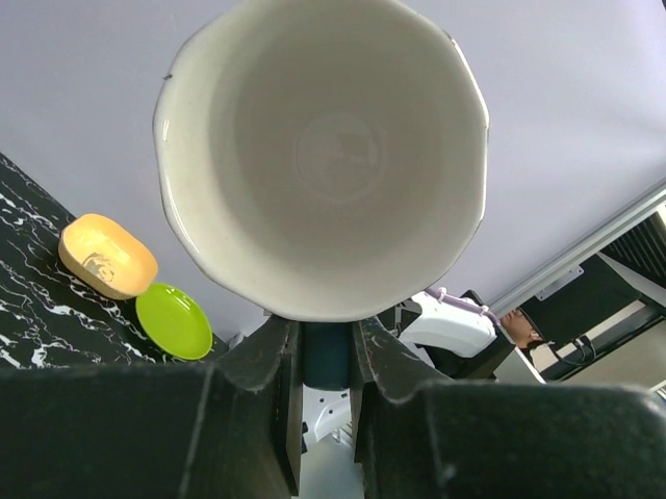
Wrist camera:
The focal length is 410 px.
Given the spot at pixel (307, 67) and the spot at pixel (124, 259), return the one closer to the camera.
spot at pixel (307, 67)
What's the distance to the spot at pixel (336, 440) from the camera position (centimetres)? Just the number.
85.5
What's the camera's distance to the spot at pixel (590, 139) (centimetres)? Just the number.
72.7
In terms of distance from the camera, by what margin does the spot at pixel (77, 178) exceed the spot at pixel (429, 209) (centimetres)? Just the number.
59.6
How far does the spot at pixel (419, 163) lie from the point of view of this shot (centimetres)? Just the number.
11.5
